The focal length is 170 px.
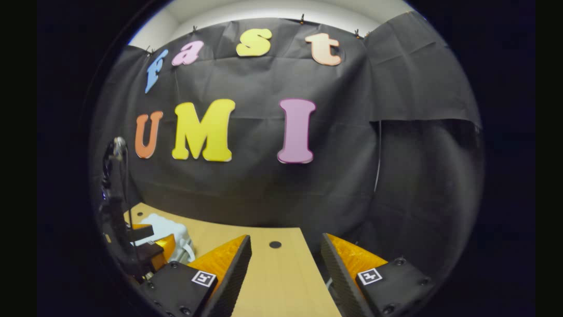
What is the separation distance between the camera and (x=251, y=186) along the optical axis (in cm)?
78.1

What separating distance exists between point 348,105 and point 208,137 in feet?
2.347

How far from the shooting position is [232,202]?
78.4 cm

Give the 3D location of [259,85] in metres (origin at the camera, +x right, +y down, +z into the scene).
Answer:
(-0.100, -0.396, 0.741)

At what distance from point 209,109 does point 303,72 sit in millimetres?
498

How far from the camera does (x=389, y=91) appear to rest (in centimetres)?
70.8

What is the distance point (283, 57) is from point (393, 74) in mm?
581

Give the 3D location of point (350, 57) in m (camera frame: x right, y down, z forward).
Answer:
(0.388, -0.677, 0.764)

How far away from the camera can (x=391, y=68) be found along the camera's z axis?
65.5 centimetres

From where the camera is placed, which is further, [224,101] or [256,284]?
[224,101]

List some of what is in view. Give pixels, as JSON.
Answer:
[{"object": "suitcase", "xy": [167, 232]}]

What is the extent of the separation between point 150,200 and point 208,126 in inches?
23.42

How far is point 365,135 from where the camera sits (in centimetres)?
82.9

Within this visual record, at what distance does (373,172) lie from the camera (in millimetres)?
850

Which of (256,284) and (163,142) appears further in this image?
(163,142)

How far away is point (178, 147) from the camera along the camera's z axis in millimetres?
737

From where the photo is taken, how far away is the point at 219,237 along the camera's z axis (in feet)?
2.205
